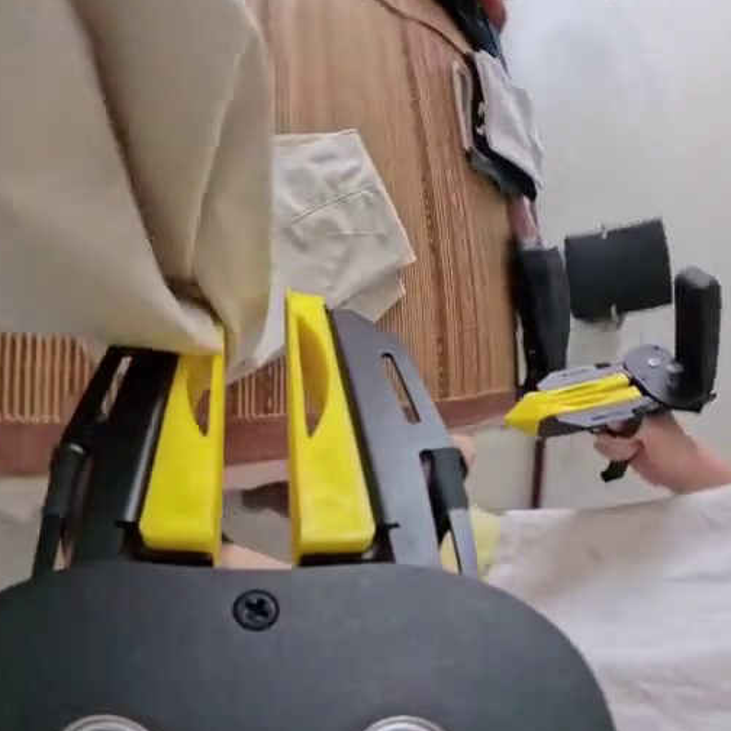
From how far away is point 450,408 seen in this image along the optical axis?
684 mm

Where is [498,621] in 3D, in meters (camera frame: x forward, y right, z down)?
(0.055, 0.022, 0.038)

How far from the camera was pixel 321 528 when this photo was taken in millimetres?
69

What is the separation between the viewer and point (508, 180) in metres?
0.884

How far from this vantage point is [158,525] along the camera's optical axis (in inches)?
2.46

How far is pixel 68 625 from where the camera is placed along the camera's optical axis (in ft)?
0.129

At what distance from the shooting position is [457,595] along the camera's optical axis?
0.188ft

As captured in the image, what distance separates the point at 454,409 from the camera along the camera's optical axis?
0.695 meters

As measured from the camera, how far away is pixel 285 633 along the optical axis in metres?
0.048

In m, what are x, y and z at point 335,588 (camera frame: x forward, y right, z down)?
(0.055, -0.003, 0.031)

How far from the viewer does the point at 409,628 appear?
0.171ft

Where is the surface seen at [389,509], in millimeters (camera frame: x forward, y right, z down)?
(74, 5, 26)
